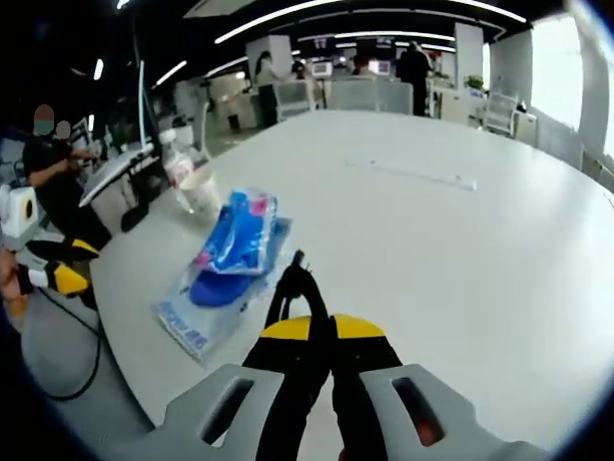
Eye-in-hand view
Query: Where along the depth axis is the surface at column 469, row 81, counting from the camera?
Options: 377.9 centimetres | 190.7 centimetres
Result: 190.7 centimetres
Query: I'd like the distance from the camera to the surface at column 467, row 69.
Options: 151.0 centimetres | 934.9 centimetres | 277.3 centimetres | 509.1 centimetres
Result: 277.3 centimetres
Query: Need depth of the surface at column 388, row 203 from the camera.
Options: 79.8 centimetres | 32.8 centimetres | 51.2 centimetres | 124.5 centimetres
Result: 32.8 centimetres
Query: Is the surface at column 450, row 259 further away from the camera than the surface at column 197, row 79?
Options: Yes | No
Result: No
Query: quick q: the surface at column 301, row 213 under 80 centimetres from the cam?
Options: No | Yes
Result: Yes
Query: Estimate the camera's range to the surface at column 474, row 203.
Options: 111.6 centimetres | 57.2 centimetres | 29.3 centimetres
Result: 29.3 centimetres
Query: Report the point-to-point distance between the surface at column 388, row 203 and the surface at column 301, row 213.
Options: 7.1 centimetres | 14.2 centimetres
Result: 14.2 centimetres
